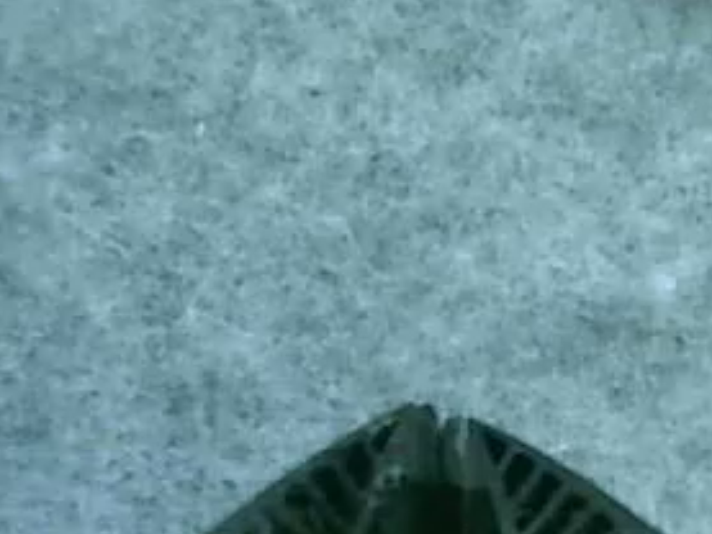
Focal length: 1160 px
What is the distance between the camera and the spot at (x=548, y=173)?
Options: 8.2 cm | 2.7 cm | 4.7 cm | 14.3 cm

14.3 cm

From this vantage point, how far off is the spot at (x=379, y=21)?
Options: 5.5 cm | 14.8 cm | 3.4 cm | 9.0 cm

14.8 cm

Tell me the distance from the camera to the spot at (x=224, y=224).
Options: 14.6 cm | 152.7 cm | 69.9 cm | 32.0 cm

14.6 cm

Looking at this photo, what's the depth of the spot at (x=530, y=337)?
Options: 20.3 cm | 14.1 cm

14.1 cm

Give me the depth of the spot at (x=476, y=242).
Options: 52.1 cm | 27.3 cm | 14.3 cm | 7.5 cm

14.3 cm

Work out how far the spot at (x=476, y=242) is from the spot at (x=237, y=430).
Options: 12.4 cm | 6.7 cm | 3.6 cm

3.6 cm

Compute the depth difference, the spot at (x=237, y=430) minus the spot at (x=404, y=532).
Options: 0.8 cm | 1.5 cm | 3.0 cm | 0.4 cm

3.0 cm

